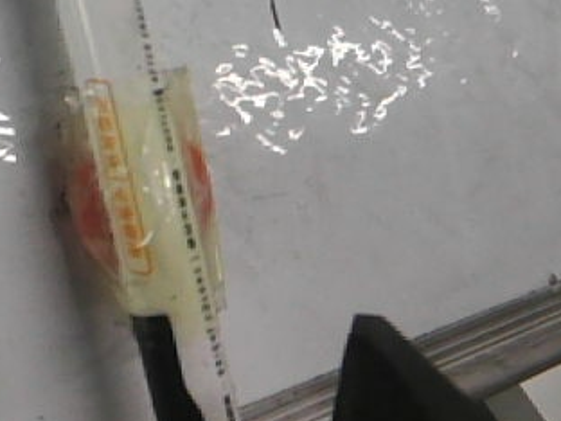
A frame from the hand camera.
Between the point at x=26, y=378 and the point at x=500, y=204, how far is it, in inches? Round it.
Straight line: 5 inches.
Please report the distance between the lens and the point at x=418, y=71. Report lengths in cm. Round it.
Roughly 20 centimeters from the viewpoint.
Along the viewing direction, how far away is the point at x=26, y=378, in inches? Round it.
That's 6 inches.
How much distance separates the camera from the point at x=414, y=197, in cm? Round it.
Estimated at 21 centimeters.
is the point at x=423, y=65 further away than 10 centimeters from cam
yes
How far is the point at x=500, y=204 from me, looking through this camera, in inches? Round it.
It's 9 inches away.
